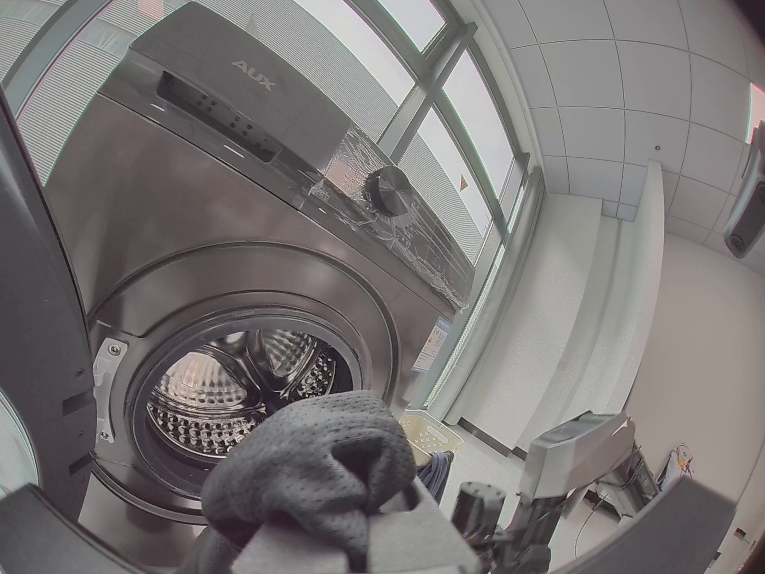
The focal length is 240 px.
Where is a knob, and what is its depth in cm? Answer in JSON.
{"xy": [387, 189], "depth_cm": 24.9}
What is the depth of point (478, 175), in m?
1.63
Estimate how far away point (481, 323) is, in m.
2.00
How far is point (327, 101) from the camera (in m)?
0.20
